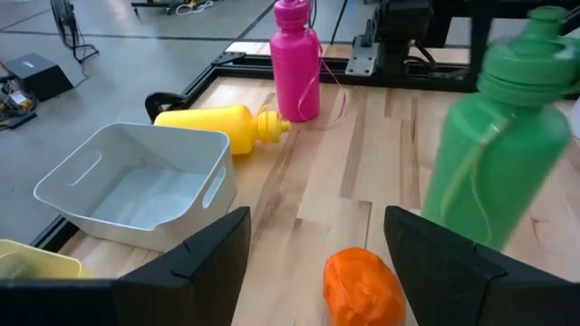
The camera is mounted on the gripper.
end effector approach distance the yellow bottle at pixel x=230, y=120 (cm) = 31
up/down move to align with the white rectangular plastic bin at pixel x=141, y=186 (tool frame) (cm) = 11 down
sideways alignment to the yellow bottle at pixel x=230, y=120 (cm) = 10 left
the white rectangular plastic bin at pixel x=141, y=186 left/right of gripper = left
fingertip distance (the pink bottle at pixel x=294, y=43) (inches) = 14
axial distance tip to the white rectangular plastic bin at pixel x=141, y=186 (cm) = 28
